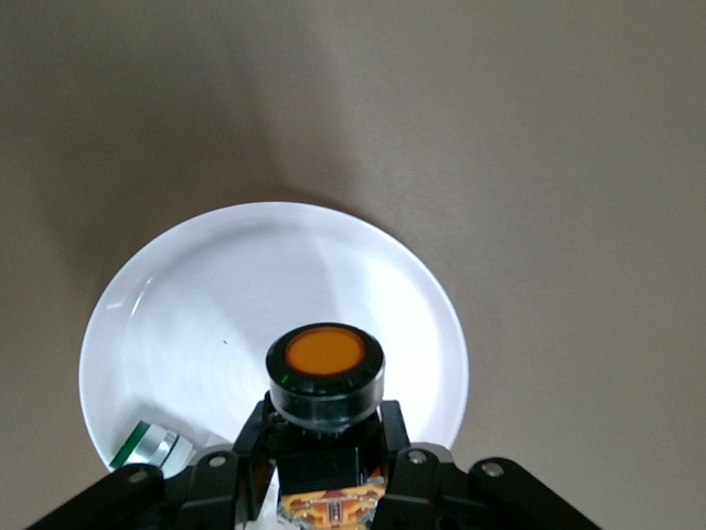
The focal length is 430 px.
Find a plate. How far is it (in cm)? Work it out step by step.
Position in the image: (184, 325)
Edge pixels: (84, 339), (457, 319)
Size in pixels = √((457 - 84)² + (339 - 319)²) = 374 px
Actual size ≈ 17.1 cm
Depth = focal length × actual size / size in pixels = 430 × 17.1 / 374 = 19.7 cm
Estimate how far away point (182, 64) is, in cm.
18.2
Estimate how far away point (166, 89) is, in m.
0.183
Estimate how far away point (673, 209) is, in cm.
22.1
